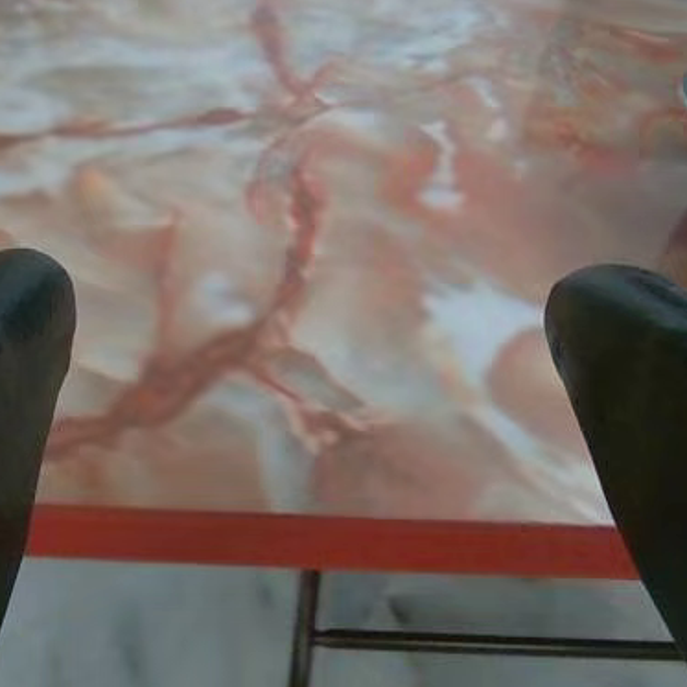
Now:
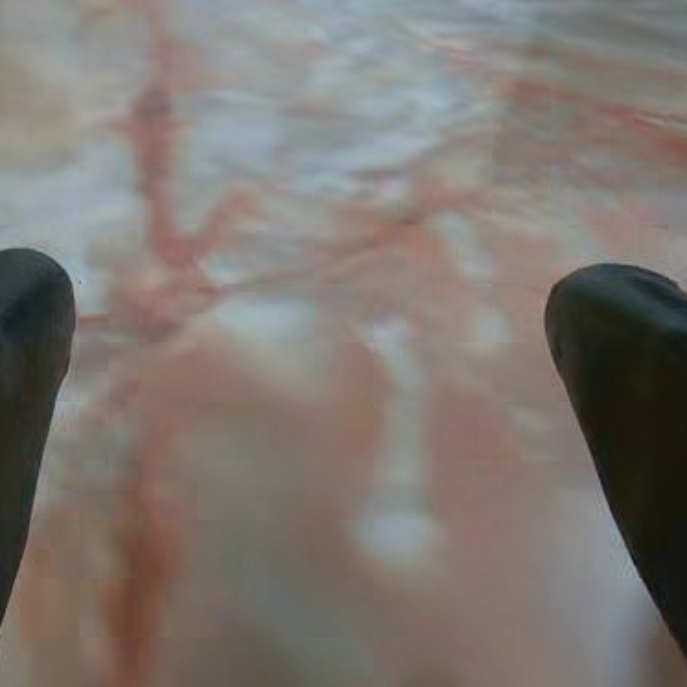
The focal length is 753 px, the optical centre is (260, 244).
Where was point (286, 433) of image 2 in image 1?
[378, 164]
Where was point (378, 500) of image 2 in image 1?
[432, 190]
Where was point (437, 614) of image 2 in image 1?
[465, 227]
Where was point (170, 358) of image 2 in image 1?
[304, 133]
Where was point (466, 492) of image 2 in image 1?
[483, 190]
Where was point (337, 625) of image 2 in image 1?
[412, 227]
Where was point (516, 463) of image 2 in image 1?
[513, 182]
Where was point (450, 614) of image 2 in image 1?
[472, 227]
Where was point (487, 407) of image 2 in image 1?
[497, 161]
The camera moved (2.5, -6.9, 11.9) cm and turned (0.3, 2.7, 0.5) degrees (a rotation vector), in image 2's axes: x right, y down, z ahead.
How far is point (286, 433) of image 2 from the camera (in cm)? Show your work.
Match in image 1: (378, 164)
Lens distortion: small
Without the rotation = (378, 164) rotated by (-0.3, -2.7, -0.5) degrees = (341, 168)
Parallax in y = 168 − 433 = -265 px
Pixels from centre = 168 − 244 = -76 px
Depth = (focal length × move down − pixels from centre × move ahead) ÷ parallax = (753 × (-6.9) − (-76) × 11.9) ÷ (-265) = (-5195.7 − (-904.4)) ÷ (-265) = -4291.3 ÷ (-265) = 16.2 cm
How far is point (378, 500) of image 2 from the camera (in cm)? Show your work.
Match in image 1: (432, 190)
Lens distortion: small
Without the rotation = (432, 190) rotated by (-0.3, -2.7, -0.5) degrees = (395, 193)
Parallax in y = 193 − 500 = -307 px
Pixels from centre = 193 − 244 = -51 px
Depth = (focal length × move down − pixels from centre × move ahead) ÷ parallax = (753 × (-6.9) − (-51) × 11.9) ÷ (-307) = (-5195.7 − (-606.9)) ÷ (-307) = -4588.8 ÷ (-307) = 14.9 cm
